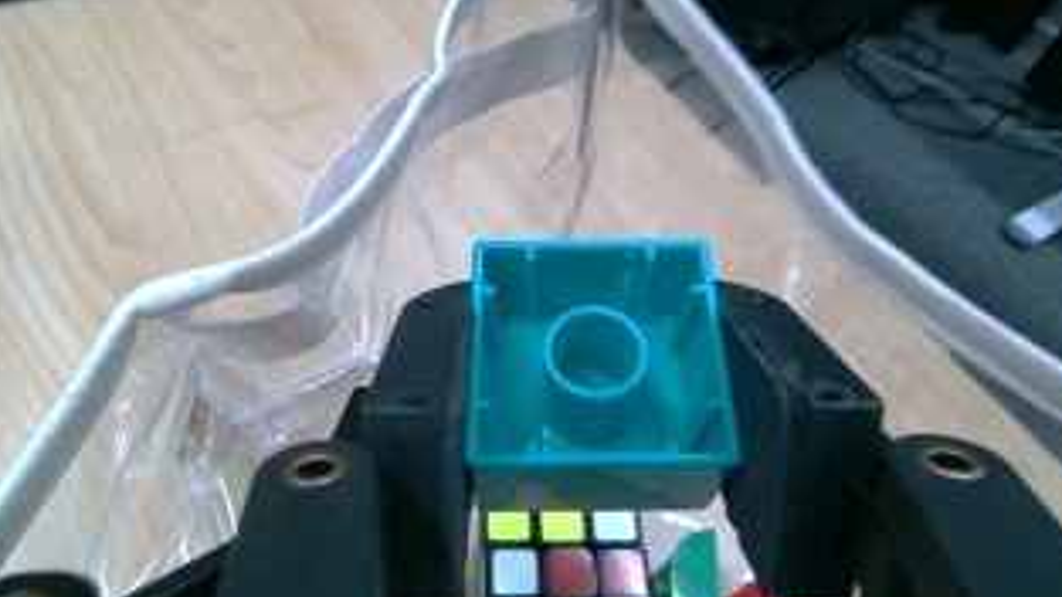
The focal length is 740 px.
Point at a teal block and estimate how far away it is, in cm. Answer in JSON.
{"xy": [602, 432], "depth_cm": 8.7}
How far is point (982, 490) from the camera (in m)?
0.062
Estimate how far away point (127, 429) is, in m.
0.307
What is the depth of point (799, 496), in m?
0.071
